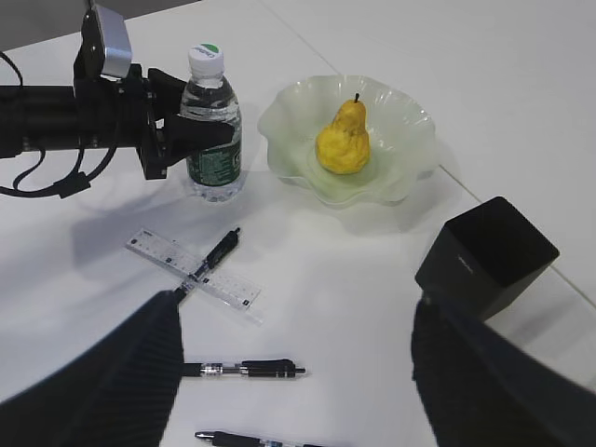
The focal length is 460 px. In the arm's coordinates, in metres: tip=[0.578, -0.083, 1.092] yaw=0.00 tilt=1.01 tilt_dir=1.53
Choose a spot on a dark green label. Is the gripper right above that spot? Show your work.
Dark green label: pixel (214, 167)
Spot straight below the gripper: (267, 444)
Gap right in the picture ≈ -0.063 m
Gap up in the picture ≈ 0.260 m
Picture right, in the arm's axes = (cos(yaw), sin(yaw)) = (cos(0.00), sin(0.00)) = (1.000, 0.000)
Picture up, in the arm's axes = (-sin(yaw), cos(yaw)) = (0.000, 1.000)
Move = gap right × picture right + gap up × picture up = -0.063 × (1.000, 0.000) + 0.260 × (0.000, 1.000) = (-0.063, 0.260) m
New position = tip + move = (0.578, -0.083) + (-0.063, 0.260) = (0.515, 0.177) m
Distance to move = √((-0.063)² + 0.260²) = 0.268 m
Lined up (within 0.02 m)? 0.268 ≥ 0.02, so no
